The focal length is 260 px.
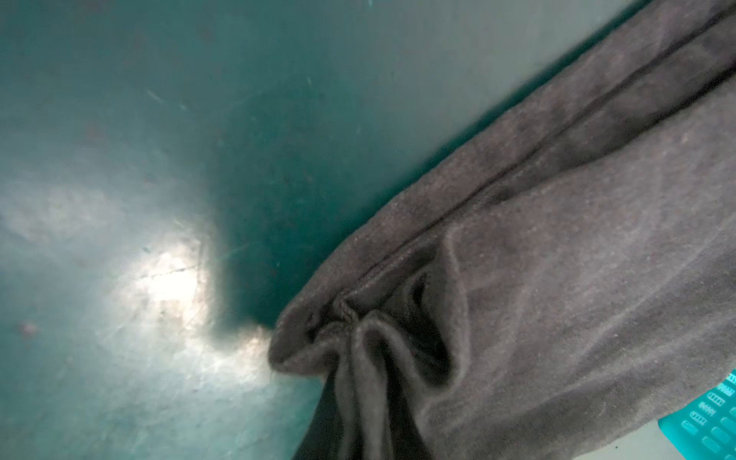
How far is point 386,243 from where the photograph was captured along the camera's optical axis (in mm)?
86

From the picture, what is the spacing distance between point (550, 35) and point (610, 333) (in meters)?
0.13

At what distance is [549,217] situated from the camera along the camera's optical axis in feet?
0.30

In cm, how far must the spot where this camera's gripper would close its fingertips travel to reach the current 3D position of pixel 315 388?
2.1

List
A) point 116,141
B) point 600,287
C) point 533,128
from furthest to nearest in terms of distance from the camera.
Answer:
point 600,287 > point 533,128 > point 116,141

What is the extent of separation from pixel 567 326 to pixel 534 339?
0.02 m

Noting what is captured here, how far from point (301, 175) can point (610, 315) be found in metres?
0.14

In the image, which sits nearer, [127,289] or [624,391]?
[127,289]

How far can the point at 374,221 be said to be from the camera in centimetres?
8.1

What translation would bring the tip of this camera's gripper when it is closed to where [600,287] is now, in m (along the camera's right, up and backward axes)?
(0.097, 0.026, -0.011)

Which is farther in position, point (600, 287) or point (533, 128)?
point (600, 287)

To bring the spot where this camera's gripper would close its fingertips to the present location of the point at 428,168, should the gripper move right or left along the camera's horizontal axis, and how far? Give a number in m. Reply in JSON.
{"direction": "right", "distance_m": 0.019}

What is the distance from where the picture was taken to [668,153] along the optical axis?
9.1 cm

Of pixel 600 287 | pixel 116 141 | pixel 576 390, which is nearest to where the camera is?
pixel 116 141

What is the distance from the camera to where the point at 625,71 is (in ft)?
0.28

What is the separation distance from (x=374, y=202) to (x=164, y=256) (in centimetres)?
5.7

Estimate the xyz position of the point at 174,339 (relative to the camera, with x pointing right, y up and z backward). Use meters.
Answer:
(-0.055, -0.031, -0.074)

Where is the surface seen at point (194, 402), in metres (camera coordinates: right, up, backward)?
(-0.056, -0.054, -0.084)

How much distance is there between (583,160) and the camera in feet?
0.29

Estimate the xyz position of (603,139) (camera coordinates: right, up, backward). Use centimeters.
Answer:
(8.1, 2.7, -8.7)

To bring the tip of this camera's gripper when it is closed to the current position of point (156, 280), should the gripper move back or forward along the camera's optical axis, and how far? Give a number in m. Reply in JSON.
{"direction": "back", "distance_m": 0.028}

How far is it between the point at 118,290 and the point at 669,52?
18.0 centimetres

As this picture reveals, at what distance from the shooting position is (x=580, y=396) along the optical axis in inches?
5.55

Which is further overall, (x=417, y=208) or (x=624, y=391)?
(x=624, y=391)

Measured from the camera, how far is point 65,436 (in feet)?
0.25

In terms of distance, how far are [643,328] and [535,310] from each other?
77 millimetres

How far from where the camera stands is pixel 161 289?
68 mm
